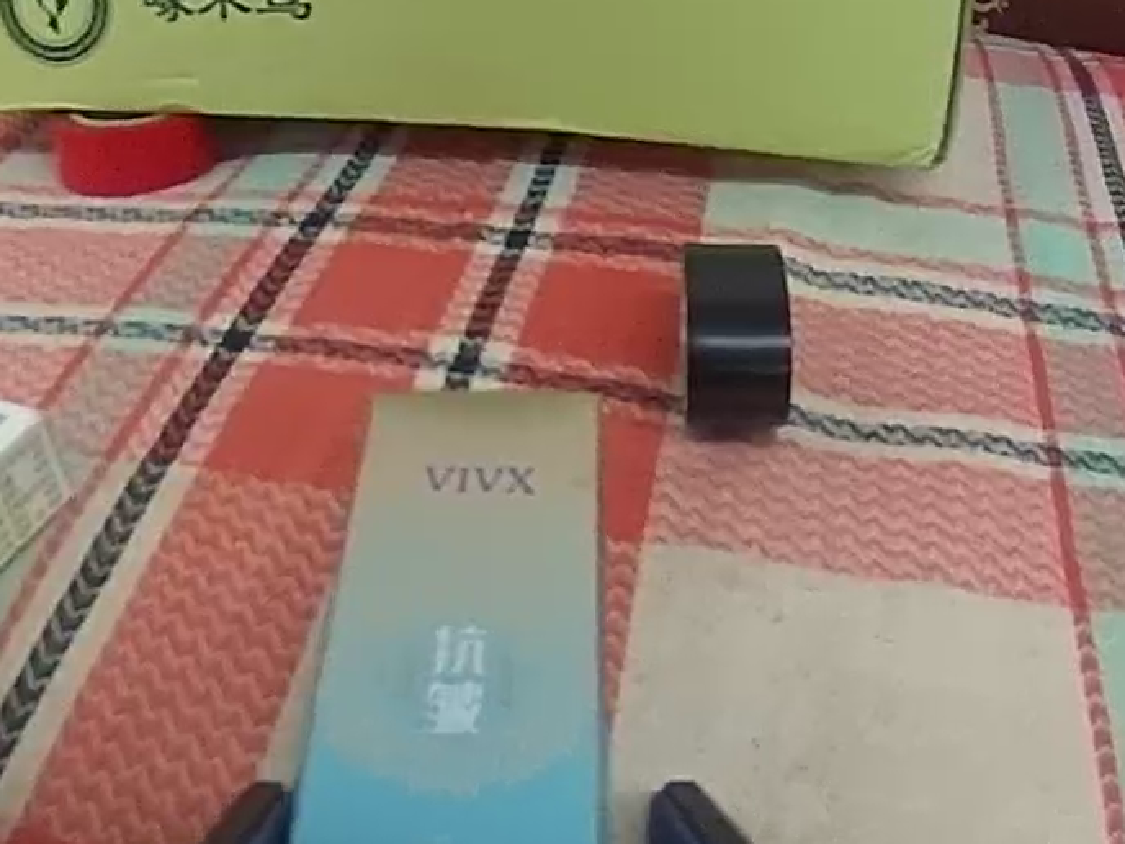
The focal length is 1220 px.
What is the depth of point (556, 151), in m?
0.308
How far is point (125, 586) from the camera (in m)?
0.203
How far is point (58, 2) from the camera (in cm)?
28.9
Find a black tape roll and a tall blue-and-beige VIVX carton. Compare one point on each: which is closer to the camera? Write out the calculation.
Black tape roll: pixel (736, 337), depth ~ 21.0 cm
Tall blue-and-beige VIVX carton: pixel (466, 751), depth ~ 13.5 cm
Comparison: 13.5 < 21.0
Answer: tall blue-and-beige VIVX carton
